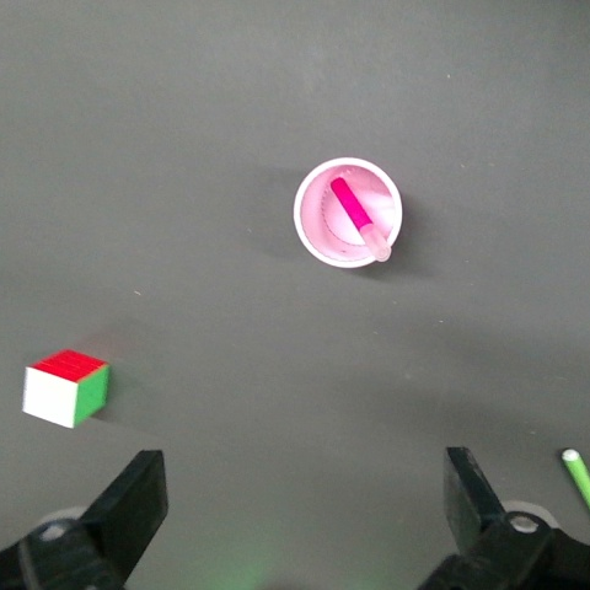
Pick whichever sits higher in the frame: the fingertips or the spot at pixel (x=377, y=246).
the spot at pixel (x=377, y=246)
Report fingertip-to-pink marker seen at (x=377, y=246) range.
0.263 m
